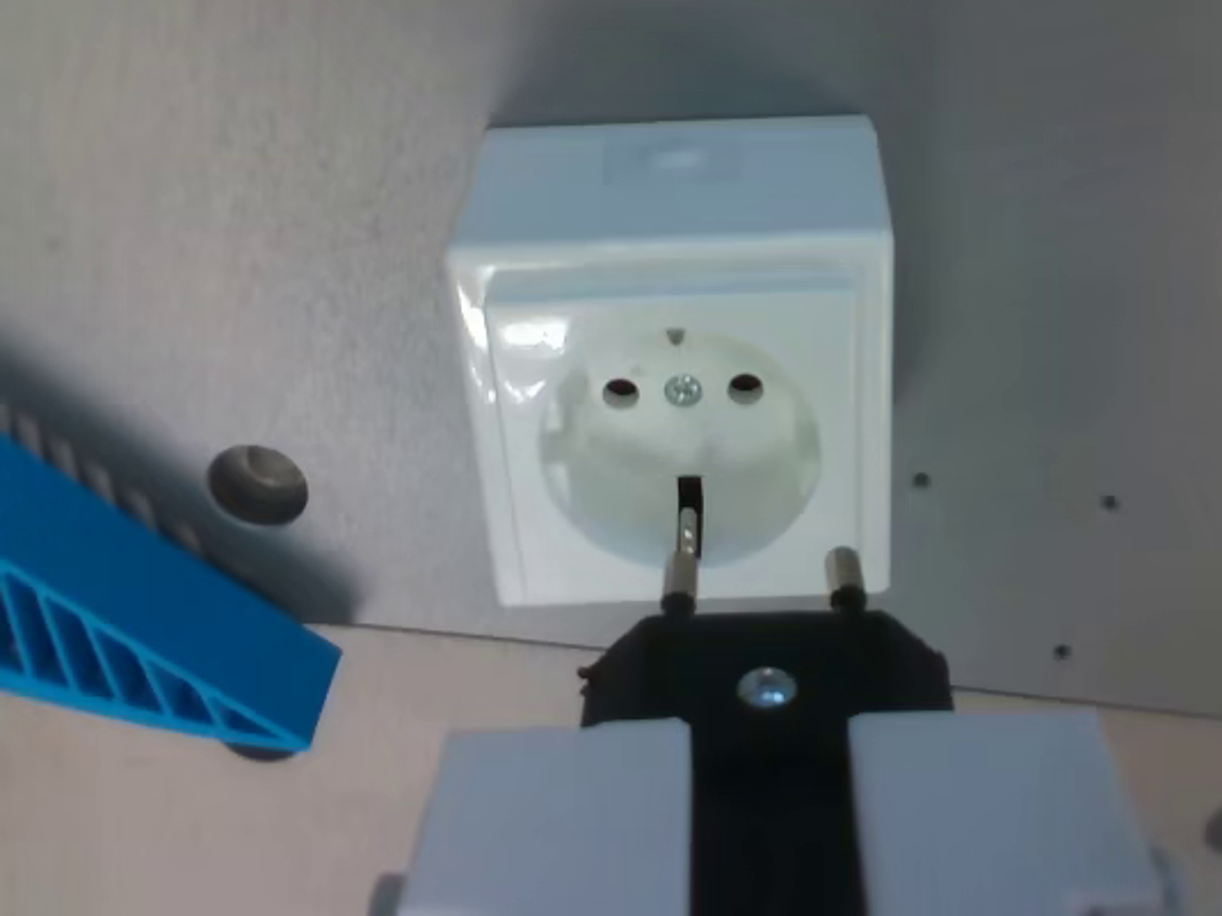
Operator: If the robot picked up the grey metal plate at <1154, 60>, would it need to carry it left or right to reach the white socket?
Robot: left
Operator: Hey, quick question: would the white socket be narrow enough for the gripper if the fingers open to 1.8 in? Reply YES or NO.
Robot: NO
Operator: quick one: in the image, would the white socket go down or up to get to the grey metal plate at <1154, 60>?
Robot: up
